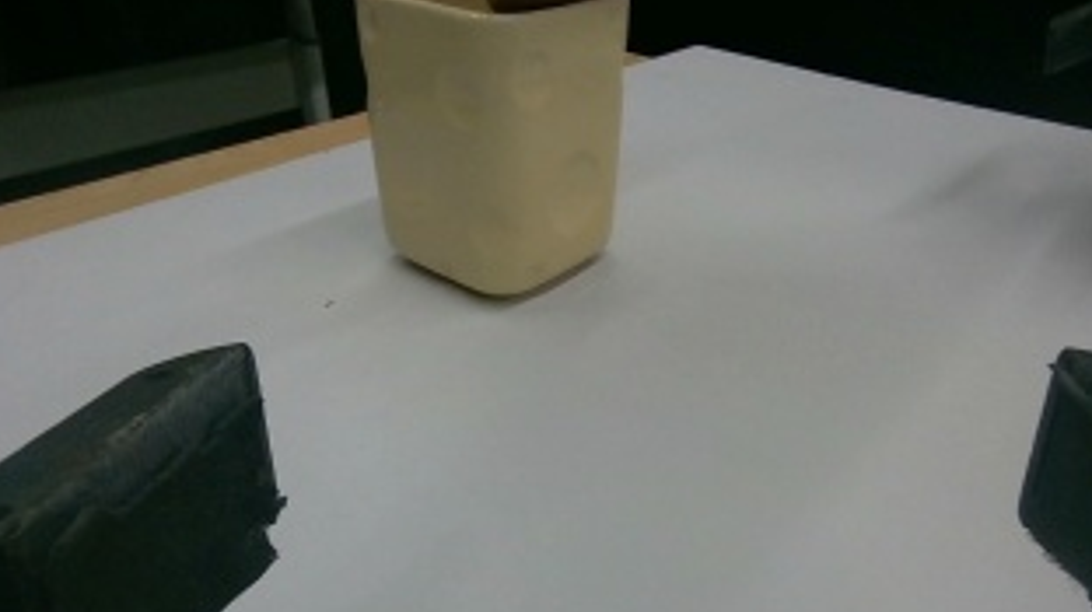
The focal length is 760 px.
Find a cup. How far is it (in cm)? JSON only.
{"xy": [495, 85], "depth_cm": 25.7}
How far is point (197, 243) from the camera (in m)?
0.346
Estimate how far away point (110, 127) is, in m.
1.528
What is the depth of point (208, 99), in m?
1.654
